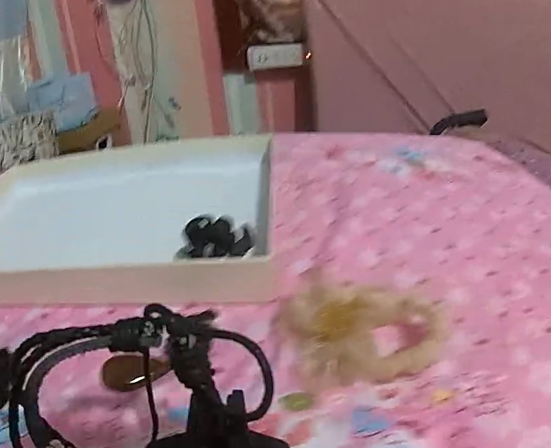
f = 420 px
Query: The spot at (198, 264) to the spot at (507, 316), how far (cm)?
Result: 19.3 centimetres
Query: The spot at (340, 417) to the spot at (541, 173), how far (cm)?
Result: 81.0 centimetres
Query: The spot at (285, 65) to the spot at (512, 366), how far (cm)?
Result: 100.8 centimetres
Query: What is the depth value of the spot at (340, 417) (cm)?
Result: 17.6 centimetres
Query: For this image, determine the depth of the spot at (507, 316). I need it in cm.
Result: 23.0 centimetres
